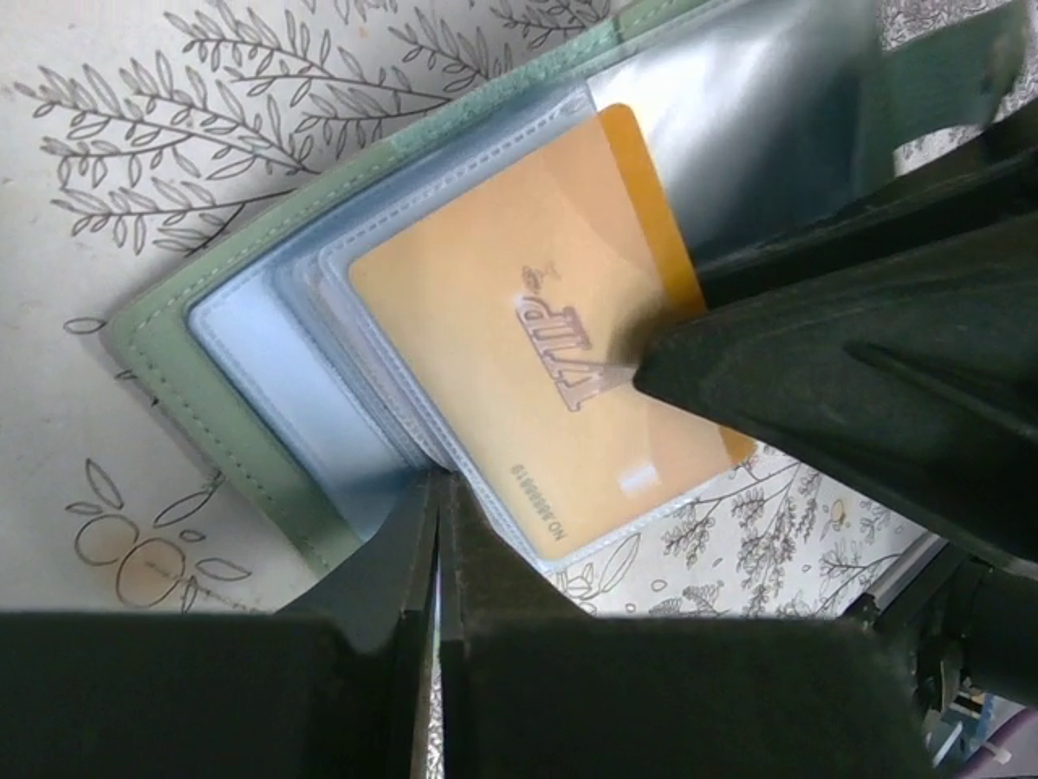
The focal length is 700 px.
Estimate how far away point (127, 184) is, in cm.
11.7
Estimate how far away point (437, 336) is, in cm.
12.6
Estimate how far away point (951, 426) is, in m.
0.123
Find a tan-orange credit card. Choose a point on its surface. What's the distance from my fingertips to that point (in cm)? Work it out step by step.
Where the fingertips would meet: pixel (440, 484), depth ~ 14.9 cm
Tan-orange credit card: pixel (521, 291), depth ~ 12.5 cm
Forward = object depth - fingertip depth = 12.5 - 14.9 = -2.4 cm
Right of the fingertips ~ 1.5 cm
Down from the fingertips ~ -3.7 cm
Total distance = sqrt(forward**2 + right**2 + down**2) = sqrt((-2.4)**2 + 1.5**2 + (-3.7)**2) = 4.7 cm
